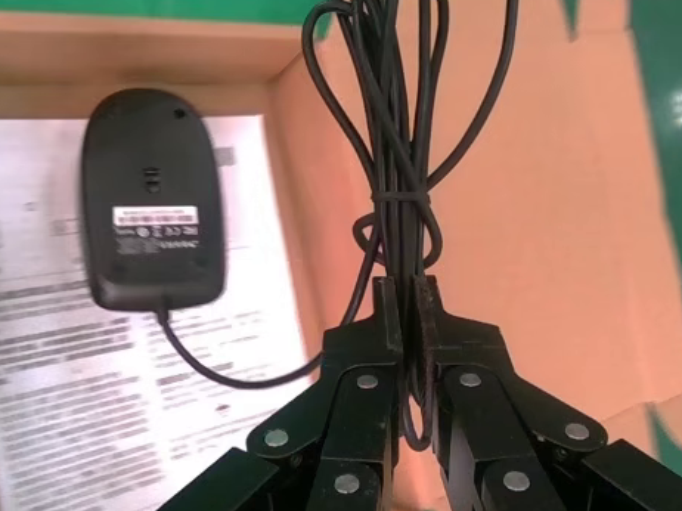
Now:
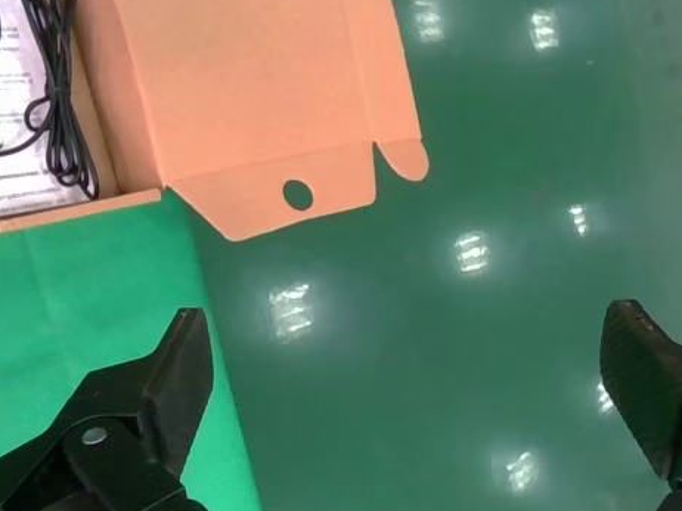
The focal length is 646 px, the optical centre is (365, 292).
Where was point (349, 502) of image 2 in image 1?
out of view
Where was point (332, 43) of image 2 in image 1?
[607, 288]
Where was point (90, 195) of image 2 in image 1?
hidden
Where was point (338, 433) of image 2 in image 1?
out of view
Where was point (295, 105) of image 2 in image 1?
[567, 373]
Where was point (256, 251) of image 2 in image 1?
out of view
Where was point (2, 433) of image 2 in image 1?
out of view
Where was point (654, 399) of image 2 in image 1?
on the gripper
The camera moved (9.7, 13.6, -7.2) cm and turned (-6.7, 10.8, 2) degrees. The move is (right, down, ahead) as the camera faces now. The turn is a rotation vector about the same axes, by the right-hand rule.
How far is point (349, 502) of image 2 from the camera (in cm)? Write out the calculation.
In image 1: out of view, so can't triangulate
Depth by eye ≈ 57.3 cm
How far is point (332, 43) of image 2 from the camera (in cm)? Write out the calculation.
In image 1: (607, 288)
Lens distortion: small
Corrected for the turn = (607, 288) rotated by (6.7, -10.8, -2) degrees = (476, 208)
Disparity in y = 208 - 43 = 165 px
Pixels from centre = 208 - 292 = -84 px
Depth = (focal length · move down - pixels from centre · move ahead) / disparity = (646 · 13.6 - (-84) · (-7.2)) / 165 = (8785.6 - 604.8) / 165 = 8180.8 / 165 = 49.6 cm
